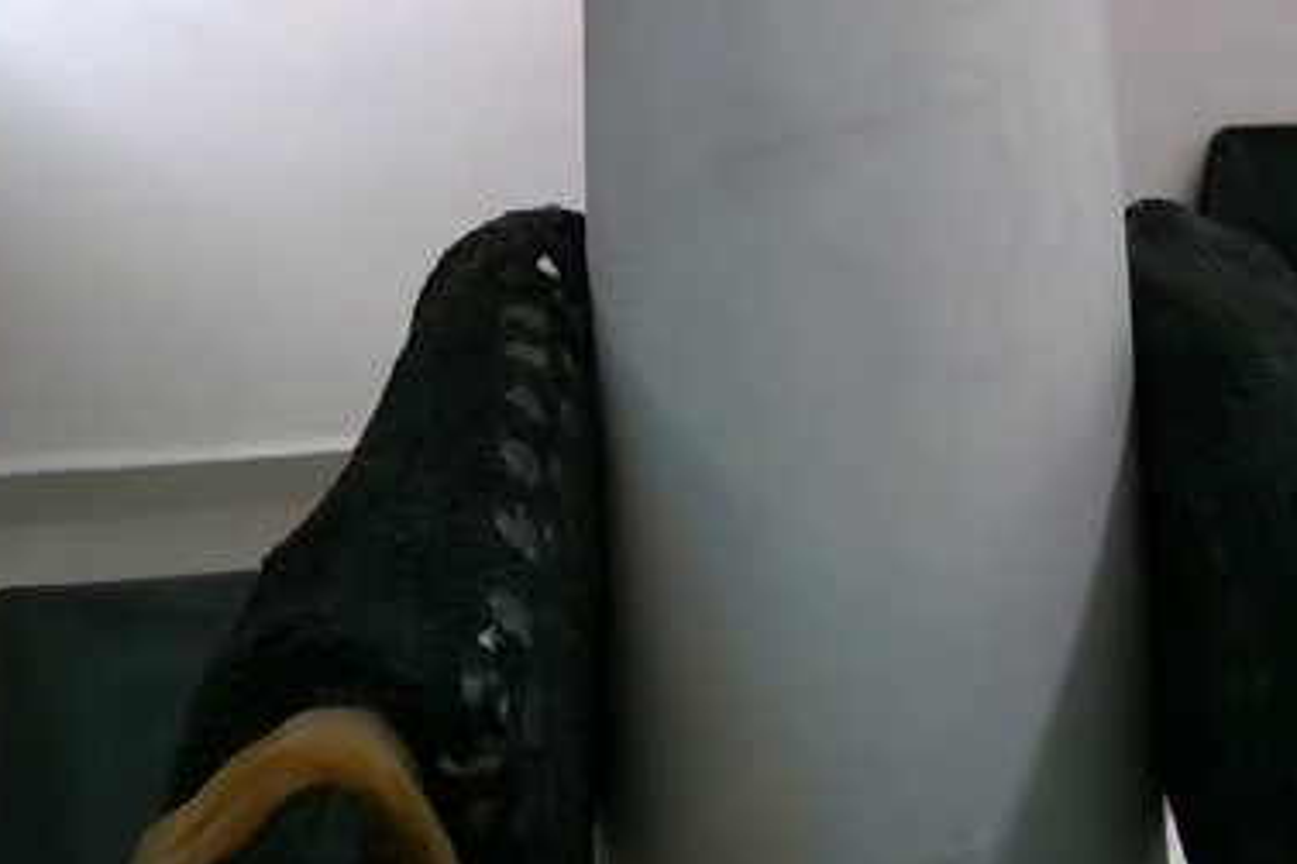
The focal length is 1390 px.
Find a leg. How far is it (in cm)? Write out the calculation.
Location: (848, 242)
Opposite edges: (590, 239), (1123, 229)
Size in pixels = sqrt((1123 - 590)^2 + (239 - 229)^2) = 533 px
Actual size: about 3.1 cm
Distance from the camera = focal length * actual size / size in pixels = 1390 * 3.1 / 533 = 8.1 cm
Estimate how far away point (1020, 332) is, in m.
0.073
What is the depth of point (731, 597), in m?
0.072
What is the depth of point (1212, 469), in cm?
7.0
